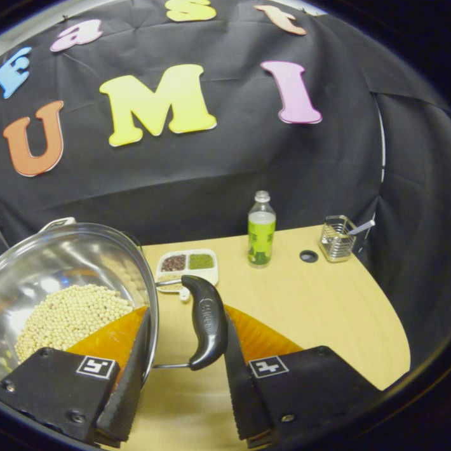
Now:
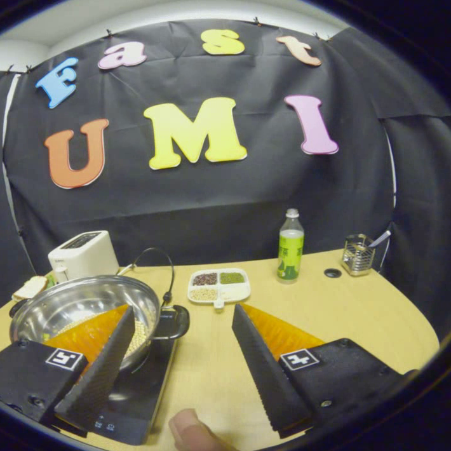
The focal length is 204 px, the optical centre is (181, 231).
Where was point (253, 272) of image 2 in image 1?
[223, 254]
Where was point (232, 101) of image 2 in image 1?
[199, 68]
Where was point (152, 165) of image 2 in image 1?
[112, 142]
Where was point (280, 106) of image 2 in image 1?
[256, 72]
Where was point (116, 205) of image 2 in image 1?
[81, 188]
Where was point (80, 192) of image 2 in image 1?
[44, 178]
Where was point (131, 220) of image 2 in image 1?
[98, 201]
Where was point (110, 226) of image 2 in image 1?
[79, 208]
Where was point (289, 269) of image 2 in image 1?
[259, 255]
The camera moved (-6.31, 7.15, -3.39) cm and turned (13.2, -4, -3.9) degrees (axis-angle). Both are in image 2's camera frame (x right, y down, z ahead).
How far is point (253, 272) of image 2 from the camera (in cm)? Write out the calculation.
In image 1: (223, 254)
Lens distortion: too large to triangulate
Estimated depth ≈ 57.1 cm
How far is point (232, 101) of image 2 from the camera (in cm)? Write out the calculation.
In image 1: (199, 68)
Lens distortion: too large to triangulate
Estimated depth ≈ 62.4 cm
